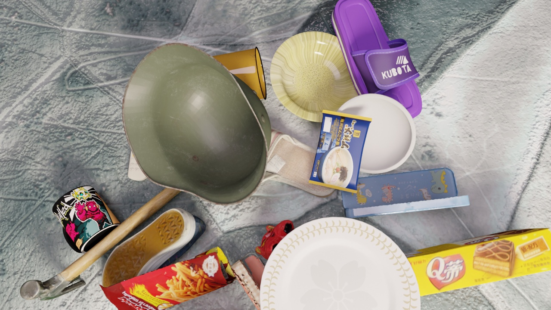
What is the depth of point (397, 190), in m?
0.659
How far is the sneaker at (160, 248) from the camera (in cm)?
72.5
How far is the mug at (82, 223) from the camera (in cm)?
75.2
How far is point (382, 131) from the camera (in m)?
0.698
